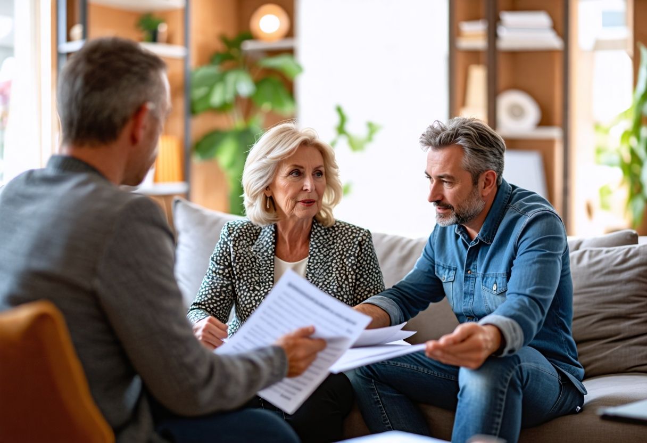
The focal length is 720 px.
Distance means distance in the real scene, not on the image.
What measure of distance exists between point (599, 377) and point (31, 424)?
1.64 metres

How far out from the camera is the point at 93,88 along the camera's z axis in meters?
1.18

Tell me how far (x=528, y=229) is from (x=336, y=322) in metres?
0.65

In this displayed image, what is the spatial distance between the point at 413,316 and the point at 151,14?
318 cm

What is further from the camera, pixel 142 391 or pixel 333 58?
pixel 333 58

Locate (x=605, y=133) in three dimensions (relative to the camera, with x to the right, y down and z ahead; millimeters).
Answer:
(1644, -513, 4223)

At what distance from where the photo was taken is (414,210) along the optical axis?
4777 millimetres

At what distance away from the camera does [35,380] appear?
1.03 m

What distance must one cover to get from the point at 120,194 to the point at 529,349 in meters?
1.05

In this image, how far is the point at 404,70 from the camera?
4.83 m

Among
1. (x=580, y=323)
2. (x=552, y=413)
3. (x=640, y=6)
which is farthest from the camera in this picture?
(x=640, y=6)

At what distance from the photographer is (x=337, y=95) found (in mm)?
5004

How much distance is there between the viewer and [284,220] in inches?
87.9

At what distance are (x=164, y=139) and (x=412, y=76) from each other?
167 cm

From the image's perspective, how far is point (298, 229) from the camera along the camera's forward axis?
7.30 ft

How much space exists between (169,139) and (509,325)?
3.32m

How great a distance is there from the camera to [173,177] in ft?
14.7

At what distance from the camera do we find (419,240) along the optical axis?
2436 millimetres

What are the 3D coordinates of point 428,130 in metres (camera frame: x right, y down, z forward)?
(0.28, -0.24, 1.92)

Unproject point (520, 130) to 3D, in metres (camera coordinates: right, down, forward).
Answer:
(1.13, -0.52, 4.15)

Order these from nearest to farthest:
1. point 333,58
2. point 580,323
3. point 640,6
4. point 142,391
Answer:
1. point 142,391
2. point 580,323
3. point 640,6
4. point 333,58

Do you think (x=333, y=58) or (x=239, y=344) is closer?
(x=239, y=344)

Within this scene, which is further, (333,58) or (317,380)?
(333,58)
